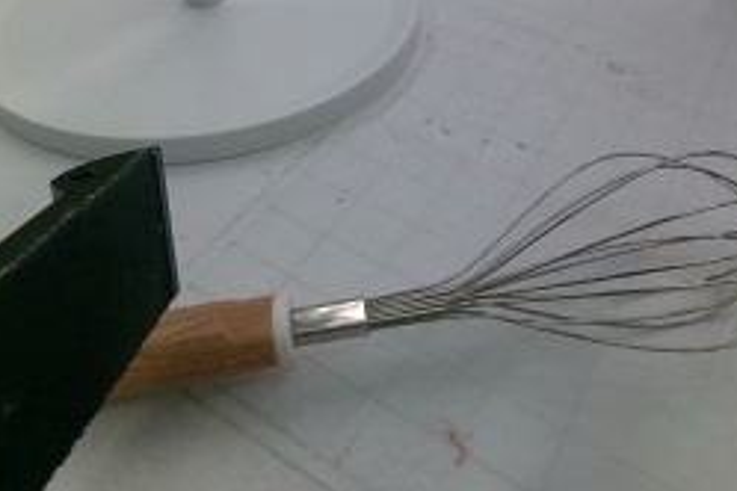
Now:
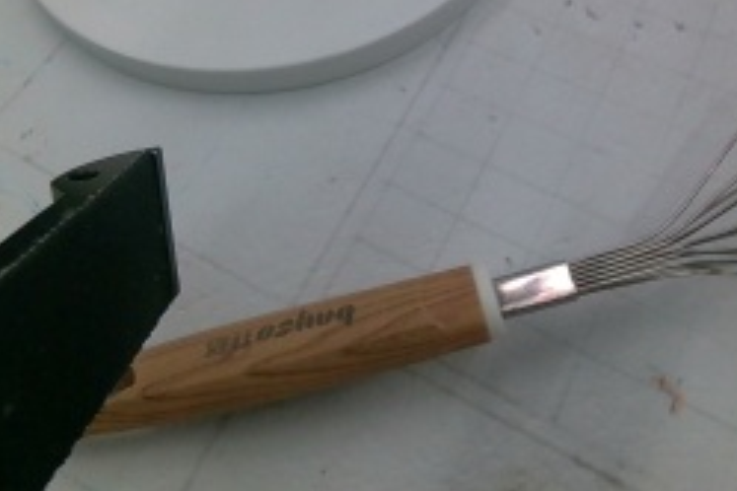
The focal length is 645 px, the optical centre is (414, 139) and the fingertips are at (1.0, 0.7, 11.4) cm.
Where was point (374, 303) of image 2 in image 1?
[175, 315]
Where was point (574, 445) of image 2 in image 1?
[352, 490]
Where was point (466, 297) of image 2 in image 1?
[259, 314]
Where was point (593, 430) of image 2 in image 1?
[374, 476]
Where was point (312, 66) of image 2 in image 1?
[190, 143]
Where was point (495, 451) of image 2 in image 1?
[270, 489]
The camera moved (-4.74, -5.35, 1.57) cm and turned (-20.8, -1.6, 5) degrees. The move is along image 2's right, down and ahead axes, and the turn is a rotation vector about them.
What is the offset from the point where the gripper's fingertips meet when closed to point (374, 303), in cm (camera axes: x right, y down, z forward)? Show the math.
In image 1: (175, 315)
Lens distortion: small
Corrected for the turn = (175, 315) rotated by (20.8, 1.6, -5) degrees = (209, 95)
Parallax in y = 95 - 303 = -208 px
Pixels from centre = 95 - 139 = -44 px
Depth = (focal length × move down - pixels from centre × move ahead) / parallax = (645 × (-5.35) - (-44) × 1.57) / (-208) = (-3450.75 - (-69.08)) / (-208) = -3381.67 / (-208) = 16.3 cm
Right of the camera = (x - centre x) × depth / focal length = (374 - 414) × 16.3 / 645 = -1.0 cm
Down from the camera = (y - centre y) × depth / focal length = (303 - 139) × 16.3 / 645 = 4.1 cm
Offset = (right, down, depth) - fingertips = (-1.0, 4.1, 16.3) - (1.0, 0.7, 11.4) = (-2.0, 3.4, 4.9) cm
Would closing now pinch that exact spot? no
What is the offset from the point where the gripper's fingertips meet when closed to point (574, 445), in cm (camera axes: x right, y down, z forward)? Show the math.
In image 1: (352, 490)
Lens distortion: small
Corrected for the turn = (352, 490) rotated by (20.8, 1.6, -5) degrees = (394, 229)
Parallax in y = 229 - 445 = -216 px
Pixels from centre = 229 - 139 = 90 px
Depth = (focal length × move down - pixels from centre × move ahead) / parallax = (645 × (-5.35) - 90 × 1.57) / (-216) = (-3450.75 - 141.3) / (-216) = -3592.05 / (-216) = 16.6 cm
Right of the camera = (x - centre x) × depth / focal length = (574 - 414) × 16.6 / 645 = 4.1 cm
Down from the camera = (y - centre y) × depth / focal length = (445 - 139) × 16.6 / 645 = 7.9 cm
Offset = (right, down, depth) - fingertips = (4.1, 7.9, 16.6) - (1.0, 0.7, 11.4) = (3.1, 7.2, 5.2) cm
Would closing now pinch that exact spot? no
